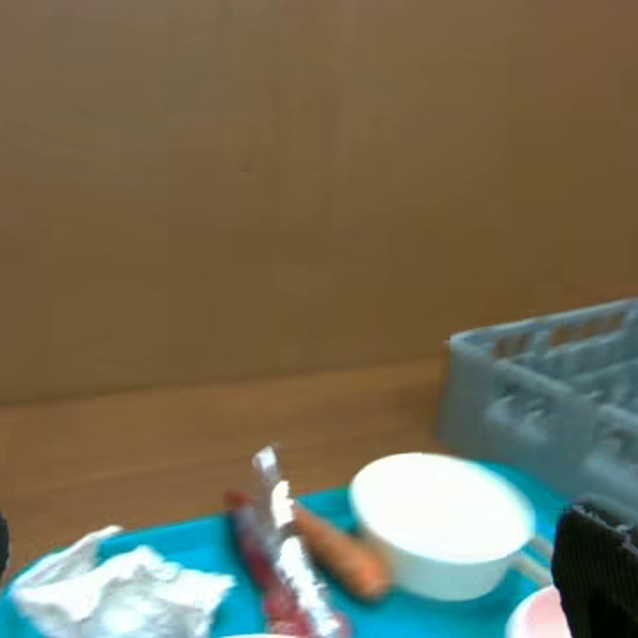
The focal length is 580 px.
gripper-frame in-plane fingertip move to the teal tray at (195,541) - Left by 0.061 meters, down by 0.248 meters.
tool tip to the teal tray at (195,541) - 0.341 meters.
